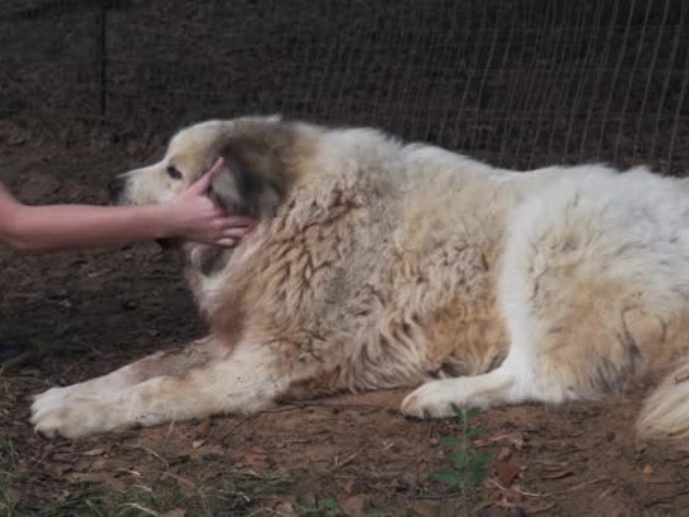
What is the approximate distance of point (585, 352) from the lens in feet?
10.9

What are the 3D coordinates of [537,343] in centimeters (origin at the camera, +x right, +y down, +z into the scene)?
(61, 27, 339)

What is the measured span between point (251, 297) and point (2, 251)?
2.33m

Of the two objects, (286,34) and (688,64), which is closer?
(688,64)

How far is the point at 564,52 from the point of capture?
6.42 m

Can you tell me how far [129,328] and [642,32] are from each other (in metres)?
3.38

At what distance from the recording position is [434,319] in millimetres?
3633

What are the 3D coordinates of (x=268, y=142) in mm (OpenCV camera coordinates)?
(-267, -404, 3723)

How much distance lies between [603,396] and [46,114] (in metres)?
5.48

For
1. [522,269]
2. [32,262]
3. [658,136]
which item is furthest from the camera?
[658,136]

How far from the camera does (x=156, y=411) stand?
3.38 metres

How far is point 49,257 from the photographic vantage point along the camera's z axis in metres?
5.45

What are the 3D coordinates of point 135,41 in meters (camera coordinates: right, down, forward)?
(-1.57, -1.62, 7.97)

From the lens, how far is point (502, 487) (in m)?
2.82

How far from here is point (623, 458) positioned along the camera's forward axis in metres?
2.95

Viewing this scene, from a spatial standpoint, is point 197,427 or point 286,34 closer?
point 197,427

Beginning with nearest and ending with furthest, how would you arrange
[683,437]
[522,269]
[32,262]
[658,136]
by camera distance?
1. [683,437]
2. [522,269]
3. [32,262]
4. [658,136]

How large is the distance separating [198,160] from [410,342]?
0.96 meters

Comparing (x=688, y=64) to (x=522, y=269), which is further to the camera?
(x=688, y=64)

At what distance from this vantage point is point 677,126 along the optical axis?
620cm

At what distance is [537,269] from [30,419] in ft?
5.56

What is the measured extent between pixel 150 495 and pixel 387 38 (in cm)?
451

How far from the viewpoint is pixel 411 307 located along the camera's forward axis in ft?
12.0
